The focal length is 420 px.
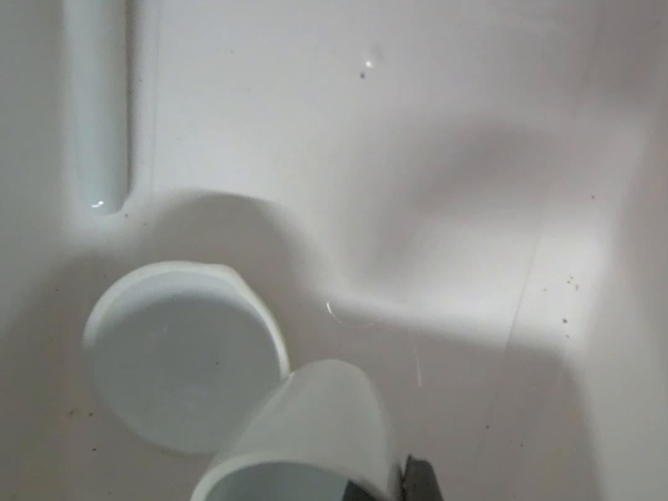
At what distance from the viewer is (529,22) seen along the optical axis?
0.402 ft

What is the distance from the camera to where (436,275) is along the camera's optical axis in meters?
0.15

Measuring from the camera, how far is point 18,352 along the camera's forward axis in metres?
0.16

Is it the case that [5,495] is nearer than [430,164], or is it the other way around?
[430,164]

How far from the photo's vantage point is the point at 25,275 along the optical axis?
0.15m

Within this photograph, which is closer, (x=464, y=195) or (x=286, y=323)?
(x=464, y=195)

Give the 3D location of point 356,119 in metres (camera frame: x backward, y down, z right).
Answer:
(-0.139, -0.041, 0.008)

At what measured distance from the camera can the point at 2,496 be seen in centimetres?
16.4

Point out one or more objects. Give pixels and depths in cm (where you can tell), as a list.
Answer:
- white bowl (182,356)
- pestle (98,48): 14.7 cm
- small white cup (298,467)

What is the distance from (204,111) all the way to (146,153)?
0.082 feet

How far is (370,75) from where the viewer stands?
0.441ft

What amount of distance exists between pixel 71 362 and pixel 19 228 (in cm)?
5.8

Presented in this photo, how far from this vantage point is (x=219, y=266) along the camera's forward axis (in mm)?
150

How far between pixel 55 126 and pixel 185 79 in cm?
4.7

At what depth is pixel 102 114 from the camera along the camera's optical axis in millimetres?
152

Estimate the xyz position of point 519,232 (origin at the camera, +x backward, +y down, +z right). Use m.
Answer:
(-0.139, -0.006, 0.066)

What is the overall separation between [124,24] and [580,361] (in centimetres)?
19.1
